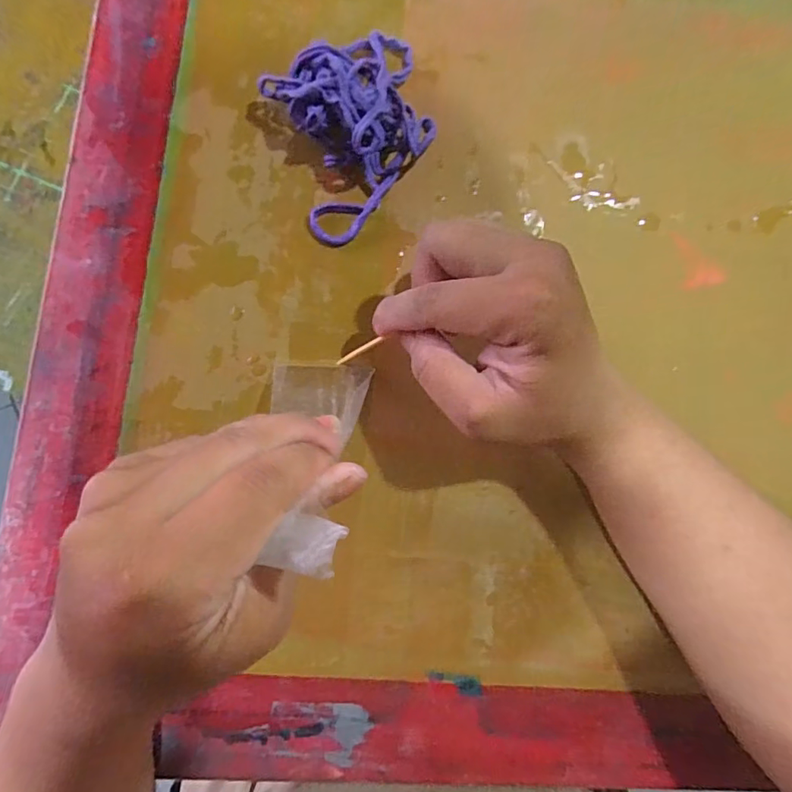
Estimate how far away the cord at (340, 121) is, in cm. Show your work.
Edges: (300, 52), (362, 228)
True size ≈ 8.5 cm
Size in the image = √((362 - 300)² + (228 - 52)²) = 187 px
Focal length ≈ 510 px
Depth = focal length × true size / size in the image = 510 × 8.5 / 187 = 23.2 cm
